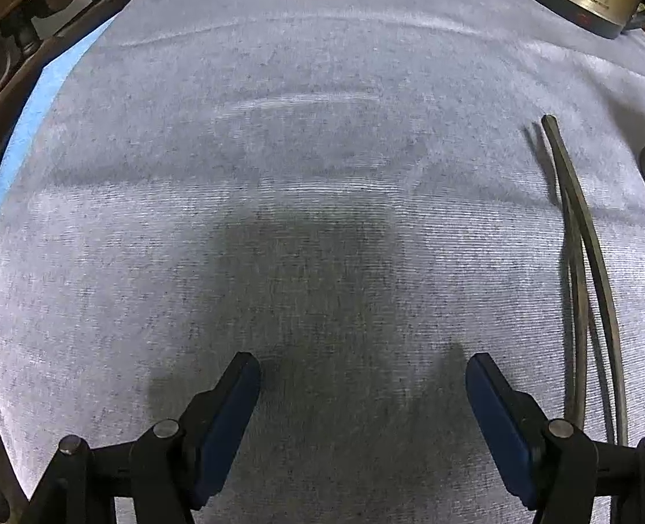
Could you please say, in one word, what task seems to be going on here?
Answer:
Picking
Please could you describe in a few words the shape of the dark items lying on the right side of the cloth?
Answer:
Long, thin and straight
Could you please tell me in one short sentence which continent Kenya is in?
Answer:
Kenya is in Africa.
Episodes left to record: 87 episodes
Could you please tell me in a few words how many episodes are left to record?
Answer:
87 episodes
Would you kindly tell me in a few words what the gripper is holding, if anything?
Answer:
Nothing, it is empty
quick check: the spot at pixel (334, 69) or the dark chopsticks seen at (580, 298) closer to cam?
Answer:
The dark chopsticks seen at (580, 298)
